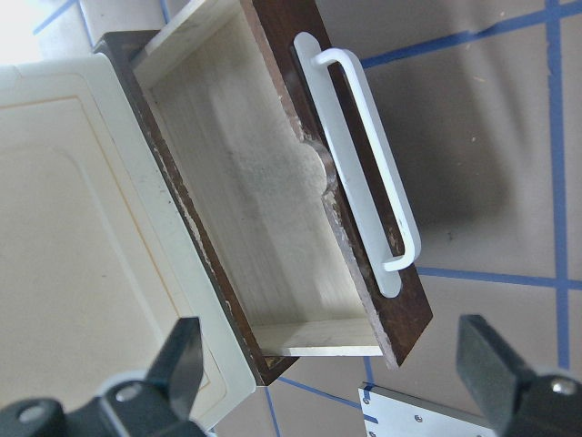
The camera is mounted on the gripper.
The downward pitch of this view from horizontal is 45 deg.
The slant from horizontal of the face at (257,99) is 3 deg.
